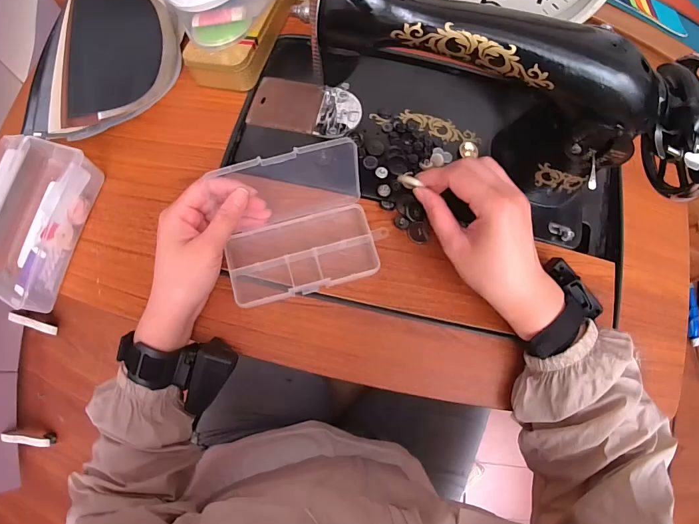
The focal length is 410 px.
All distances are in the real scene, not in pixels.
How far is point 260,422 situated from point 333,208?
329 mm

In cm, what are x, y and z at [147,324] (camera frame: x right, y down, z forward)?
(-16.2, 5.2, 30.0)

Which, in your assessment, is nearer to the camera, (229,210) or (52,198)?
(229,210)

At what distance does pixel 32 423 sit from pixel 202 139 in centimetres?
129.5

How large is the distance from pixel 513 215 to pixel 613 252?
0.209 metres

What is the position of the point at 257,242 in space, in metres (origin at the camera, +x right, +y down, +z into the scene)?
(-0.082, -0.017, 0.362)

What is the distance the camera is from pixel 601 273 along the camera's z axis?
37.2cm

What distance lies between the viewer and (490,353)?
352 mm

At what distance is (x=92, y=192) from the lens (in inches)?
14.56

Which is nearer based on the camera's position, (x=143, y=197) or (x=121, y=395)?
(x=121, y=395)

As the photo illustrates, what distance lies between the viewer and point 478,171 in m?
0.295

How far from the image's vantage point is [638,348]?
34.9 cm

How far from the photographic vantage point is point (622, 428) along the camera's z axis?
0.271 m

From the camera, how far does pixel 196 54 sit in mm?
357

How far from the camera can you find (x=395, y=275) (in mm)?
368

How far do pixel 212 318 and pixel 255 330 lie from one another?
4.0 centimetres

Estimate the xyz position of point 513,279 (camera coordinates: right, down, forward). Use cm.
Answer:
(12.2, 1.3, 28.9)

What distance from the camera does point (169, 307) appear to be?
300 millimetres

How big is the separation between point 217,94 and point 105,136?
14.1cm

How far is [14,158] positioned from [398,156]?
1.371ft
